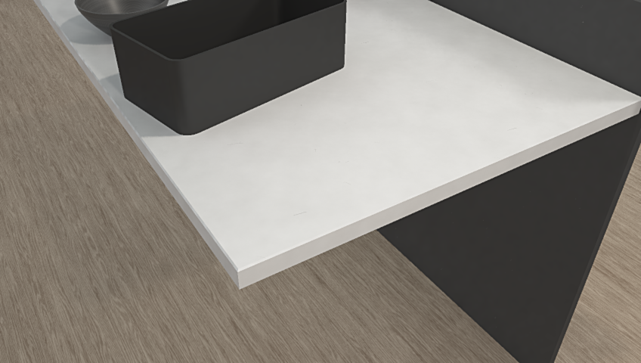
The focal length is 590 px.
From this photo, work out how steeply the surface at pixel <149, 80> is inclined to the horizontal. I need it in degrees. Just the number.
90

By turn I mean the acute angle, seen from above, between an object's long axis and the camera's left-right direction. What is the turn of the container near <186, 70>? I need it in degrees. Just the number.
45

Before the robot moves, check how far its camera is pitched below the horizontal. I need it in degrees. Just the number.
37

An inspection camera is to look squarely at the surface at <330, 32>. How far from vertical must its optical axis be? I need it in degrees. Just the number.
90

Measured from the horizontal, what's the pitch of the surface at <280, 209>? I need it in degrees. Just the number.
0

